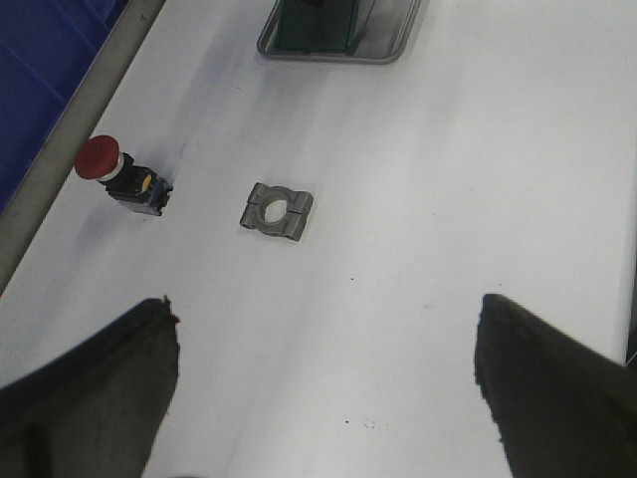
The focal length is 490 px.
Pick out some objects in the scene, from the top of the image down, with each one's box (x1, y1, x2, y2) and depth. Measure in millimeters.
gray metal tray: [257, 0, 421, 64], 416 mm
blue plastic bin: [0, 0, 124, 214], 422 mm
red push button switch: [75, 135, 119, 179], 356 mm
gray metal clamp: [240, 182, 314, 241], 357 mm

